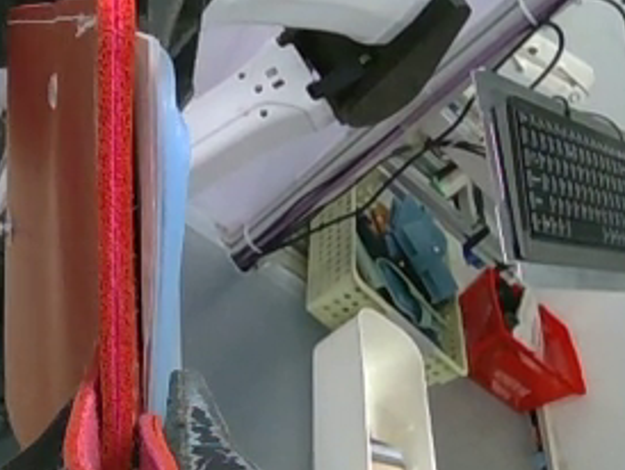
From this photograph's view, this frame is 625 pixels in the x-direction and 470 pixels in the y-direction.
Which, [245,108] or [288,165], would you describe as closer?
[245,108]

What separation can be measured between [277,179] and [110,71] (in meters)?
0.898

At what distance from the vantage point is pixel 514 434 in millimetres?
3125

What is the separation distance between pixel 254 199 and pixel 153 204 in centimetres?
91.0

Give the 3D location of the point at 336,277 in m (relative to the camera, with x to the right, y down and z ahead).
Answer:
(0.025, 0.050, 1.062)

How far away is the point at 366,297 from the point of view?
1.037 metres

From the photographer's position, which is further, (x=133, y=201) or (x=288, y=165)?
(x=288, y=165)

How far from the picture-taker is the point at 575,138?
91.4 centimetres

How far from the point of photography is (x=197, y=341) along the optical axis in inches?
35.20

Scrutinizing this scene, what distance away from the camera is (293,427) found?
92.6 centimetres

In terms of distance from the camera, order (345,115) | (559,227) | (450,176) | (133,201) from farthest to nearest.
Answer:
(450,176) → (559,227) → (345,115) → (133,201)

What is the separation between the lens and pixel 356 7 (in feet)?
1.761

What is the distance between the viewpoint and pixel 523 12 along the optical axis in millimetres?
848

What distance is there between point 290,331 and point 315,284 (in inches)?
3.29

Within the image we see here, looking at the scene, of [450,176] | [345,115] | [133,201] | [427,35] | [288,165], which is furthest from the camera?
[450,176]

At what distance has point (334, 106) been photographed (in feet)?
2.022

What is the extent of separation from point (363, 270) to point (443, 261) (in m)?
0.173

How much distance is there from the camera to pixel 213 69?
0.884 metres

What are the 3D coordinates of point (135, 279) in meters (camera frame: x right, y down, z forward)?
(-0.023, 0.006, 0.114)

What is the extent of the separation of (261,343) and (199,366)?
111 mm

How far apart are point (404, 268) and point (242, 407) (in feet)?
1.143

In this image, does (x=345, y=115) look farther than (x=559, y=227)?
No

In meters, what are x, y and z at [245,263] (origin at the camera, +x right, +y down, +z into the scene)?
(-0.080, 0.033, 1.031)
